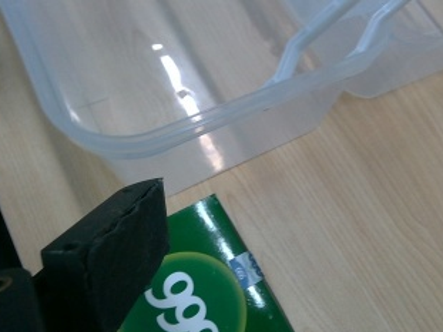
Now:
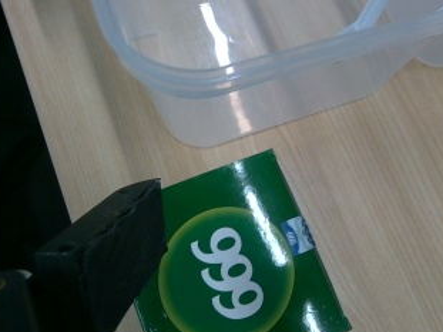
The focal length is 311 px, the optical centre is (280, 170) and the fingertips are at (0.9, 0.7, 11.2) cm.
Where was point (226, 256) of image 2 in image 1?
[180, 299]
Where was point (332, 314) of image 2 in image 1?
out of view
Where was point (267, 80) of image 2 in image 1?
[212, 130]
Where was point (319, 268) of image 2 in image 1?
[270, 298]
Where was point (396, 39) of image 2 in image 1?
[313, 84]
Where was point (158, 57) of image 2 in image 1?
[111, 120]
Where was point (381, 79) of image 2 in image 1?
[319, 114]
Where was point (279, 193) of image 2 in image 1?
[226, 232]
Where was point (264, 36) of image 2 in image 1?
[209, 89]
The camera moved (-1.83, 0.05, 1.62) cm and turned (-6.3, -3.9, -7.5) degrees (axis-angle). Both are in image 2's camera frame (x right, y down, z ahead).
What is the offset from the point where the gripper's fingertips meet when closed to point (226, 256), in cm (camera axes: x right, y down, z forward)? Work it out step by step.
Match in image 1: (180, 299)
Lens distortion: small
Without the rotation = (180, 299) rotated by (6.3, 3.9, 7.5) degrees = (193, 247)
Shift in x = 193 - 226 = -33 px
Pixels from centre = 193 - 280 = -87 px
Depth = (focal length * move right - pixels from centre * move ahead) / shift = (311 * (-1.83) - (-87) * 1.62) / (-33) = (-569.13 - (-140.94)) / (-33) = -428.19 / (-33) = 13.0 cm
Right of the camera = (x - centre x) * depth / focal length = (226 - 280) * 13.0 / 311 = -2.3 cm
Down from the camera = (y - centre y) * depth / focal length = (256 - 170) * 13.0 / 311 = 3.6 cm
From the fingertips = (right, down, depth) - fingertips = (-2.3, 3.6, 13.0) - (0.9, 0.7, 11.2) = (-3.2, 2.9, 1.8) cm
If I closed now, would that point be between the fingertips? no
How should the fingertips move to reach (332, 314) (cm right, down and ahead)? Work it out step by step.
Match in image 1: out of view, so can't triangulate
Depth by eye: about 12.9 cm
Right of the camera = (x - centre x) * depth / focal length = (332 - 280) * 12.9 / 311 = 2.2 cm
Down from the camera = (y - centre y) * depth / focal length = (314 - 170) * 12.9 / 311 = 6.0 cm
From the fingertips = (right, down, depth) - fingertips = (2.2, 6.0, 12.9) - (0.9, 0.7, 11.2) = (1.3, 5.3, 1.7) cm
If I closed now, would that point be between the fingertips? no
